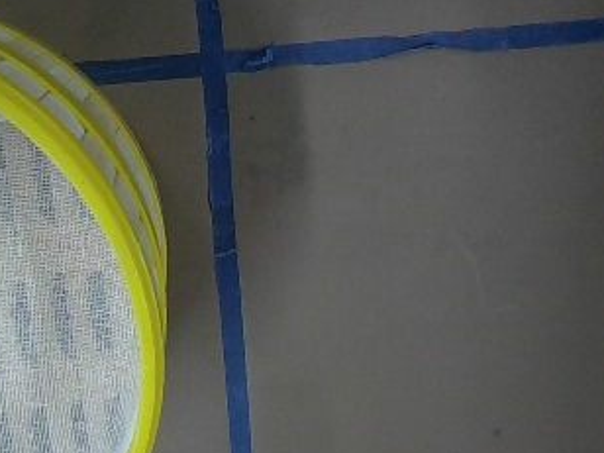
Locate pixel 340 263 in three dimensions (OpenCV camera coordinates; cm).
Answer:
(1.7, 1.7, 41.2)

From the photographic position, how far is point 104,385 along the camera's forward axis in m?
0.319

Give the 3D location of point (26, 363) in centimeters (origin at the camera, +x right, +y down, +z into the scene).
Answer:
(-9.8, 4.9, 31.6)

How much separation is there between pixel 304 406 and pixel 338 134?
13.0cm

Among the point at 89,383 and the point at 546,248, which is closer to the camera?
the point at 89,383

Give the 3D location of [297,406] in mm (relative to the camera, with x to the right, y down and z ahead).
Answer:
(-2, 85, 429)

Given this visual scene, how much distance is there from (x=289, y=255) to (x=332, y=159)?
4.7cm

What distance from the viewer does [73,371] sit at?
0.318m

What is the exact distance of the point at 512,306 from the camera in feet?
1.405

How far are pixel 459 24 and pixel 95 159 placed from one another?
180mm

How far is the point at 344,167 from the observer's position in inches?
15.74

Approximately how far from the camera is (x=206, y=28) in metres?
0.376

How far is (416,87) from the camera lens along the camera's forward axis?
0.394 meters

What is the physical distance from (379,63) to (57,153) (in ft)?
0.558

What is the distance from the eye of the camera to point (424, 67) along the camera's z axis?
1.287 ft

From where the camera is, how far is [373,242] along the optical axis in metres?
0.411

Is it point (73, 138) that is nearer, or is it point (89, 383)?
point (73, 138)

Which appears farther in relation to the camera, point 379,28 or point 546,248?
point 546,248

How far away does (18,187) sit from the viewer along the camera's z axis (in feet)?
0.978

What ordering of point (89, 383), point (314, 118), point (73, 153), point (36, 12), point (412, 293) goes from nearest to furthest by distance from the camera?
point (73, 153)
point (89, 383)
point (36, 12)
point (314, 118)
point (412, 293)

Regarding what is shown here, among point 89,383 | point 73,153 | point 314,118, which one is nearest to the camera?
point 73,153

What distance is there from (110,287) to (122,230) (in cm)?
4.4

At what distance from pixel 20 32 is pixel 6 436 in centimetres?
16.2
